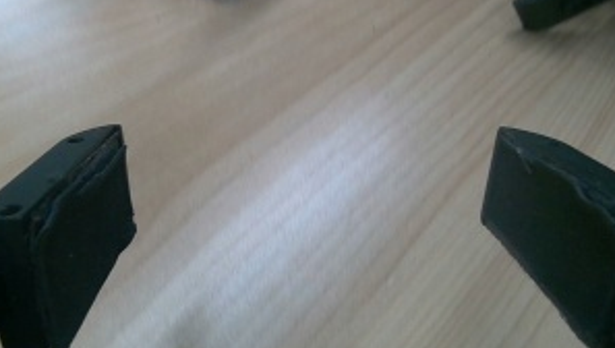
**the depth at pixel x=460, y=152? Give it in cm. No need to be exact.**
19 cm

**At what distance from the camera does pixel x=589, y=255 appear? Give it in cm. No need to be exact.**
8 cm

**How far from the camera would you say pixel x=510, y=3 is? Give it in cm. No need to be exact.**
25 cm

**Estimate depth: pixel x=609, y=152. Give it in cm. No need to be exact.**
20 cm

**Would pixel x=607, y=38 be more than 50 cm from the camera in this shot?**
no

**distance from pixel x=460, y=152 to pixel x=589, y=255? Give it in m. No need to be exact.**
0.12 m

